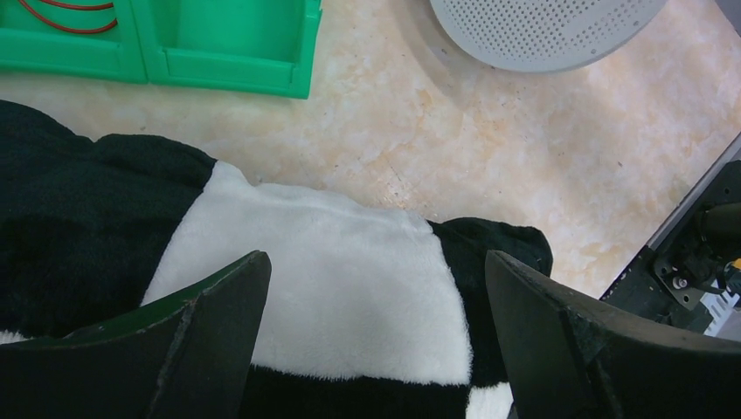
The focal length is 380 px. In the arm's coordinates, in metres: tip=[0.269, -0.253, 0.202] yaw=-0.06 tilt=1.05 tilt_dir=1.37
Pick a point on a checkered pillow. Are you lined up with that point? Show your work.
Checkered pillow: pixel (323, 279)
Spot straight below the gripper: (355, 262)
Offset right in the image ≈ -0.016 m
Offset up in the image ≈ -0.009 m
Image right, in the arm's axes = (cos(yaw), sin(yaw)) = (cos(-0.06), sin(-0.06)) = (0.998, -0.060)
Image up, in the arm's axes = (-sin(yaw), cos(yaw)) = (0.060, 0.998)
Move = offset right * image right + offset up * image up = -0.016 * (0.998, -0.060) + (-0.009) * (0.060, 0.998) = (-0.017, -0.008) m
Goal = tip + move = (0.269, -0.253) + (-0.017, -0.008) = (0.252, -0.261) m
Distance to move = sqrt((-0.017)^2 + (-0.008)^2) = 0.019 m
Lined up (within 0.02 m)? 0.019 < 0.02, so yes
